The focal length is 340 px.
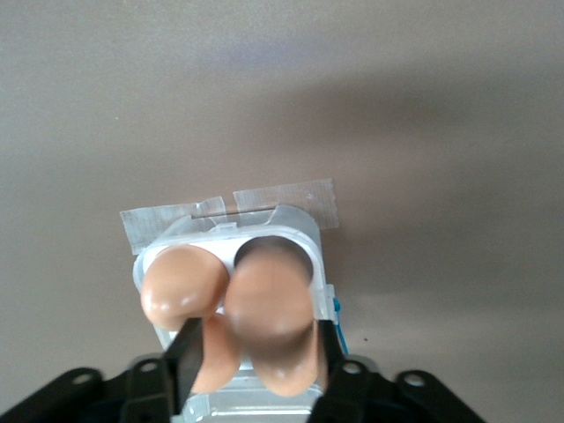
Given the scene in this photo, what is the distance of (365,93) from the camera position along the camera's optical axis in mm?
168

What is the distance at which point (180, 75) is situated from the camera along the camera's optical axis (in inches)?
6.79

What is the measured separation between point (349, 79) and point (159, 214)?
0.132 m

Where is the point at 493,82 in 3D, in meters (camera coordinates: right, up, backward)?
(0.099, 0.062, -0.161)

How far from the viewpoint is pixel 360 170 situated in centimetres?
18.3

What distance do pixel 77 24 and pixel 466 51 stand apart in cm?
18.8

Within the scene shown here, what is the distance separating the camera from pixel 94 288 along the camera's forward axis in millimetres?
233

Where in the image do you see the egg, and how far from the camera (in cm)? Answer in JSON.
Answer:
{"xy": [269, 322], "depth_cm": 14.4}

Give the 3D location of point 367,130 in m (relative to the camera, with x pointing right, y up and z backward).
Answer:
(0.043, 0.042, -0.175)

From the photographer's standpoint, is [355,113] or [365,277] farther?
[365,277]

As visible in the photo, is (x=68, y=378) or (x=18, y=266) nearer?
(x=68, y=378)

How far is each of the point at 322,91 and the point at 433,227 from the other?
9.8 centimetres

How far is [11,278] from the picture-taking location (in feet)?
0.776

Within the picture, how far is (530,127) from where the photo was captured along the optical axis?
0.167 metres

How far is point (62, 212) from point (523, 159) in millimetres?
265

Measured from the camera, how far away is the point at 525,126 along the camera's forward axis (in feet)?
0.548

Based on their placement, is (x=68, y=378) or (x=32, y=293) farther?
(x=32, y=293)

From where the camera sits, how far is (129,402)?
9.3cm
